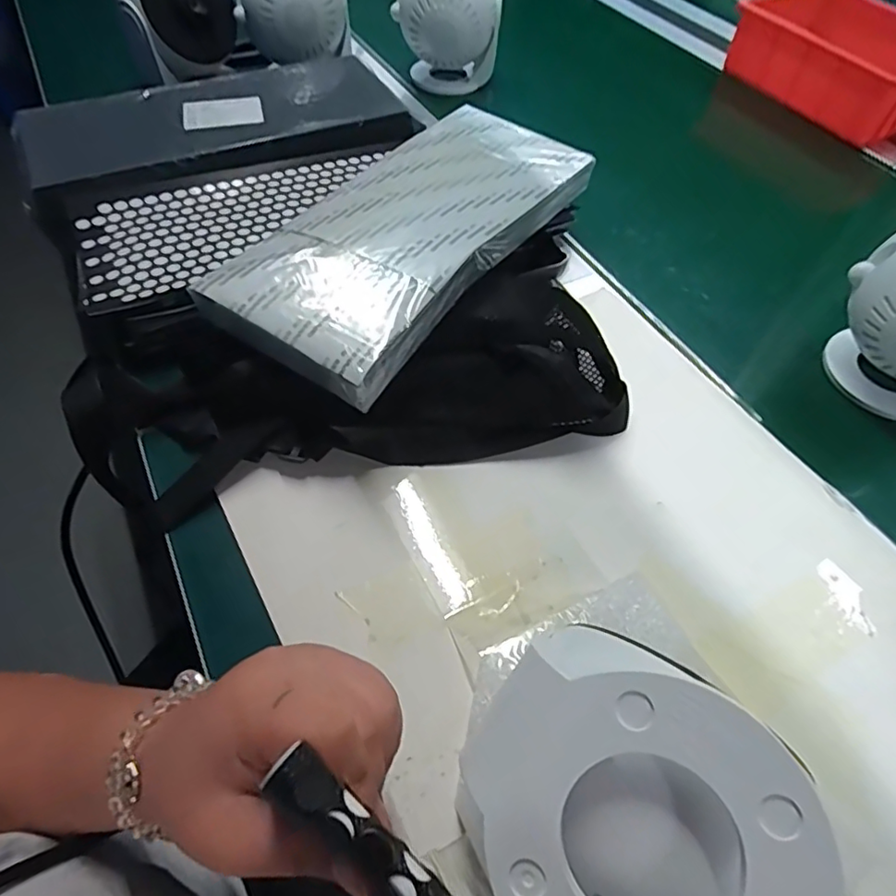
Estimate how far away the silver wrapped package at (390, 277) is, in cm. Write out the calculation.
Edge pixels: (506, 120), (271, 358)
Actual size ≈ 25.1 cm
Size in the image = √((506 - 271)² + (358 - 120)²) = 334 px
Focal length ≈ 560 px
Distance = focal length × actual size / size in the image = 560 × 25.1 / 334 = 42.1 cm
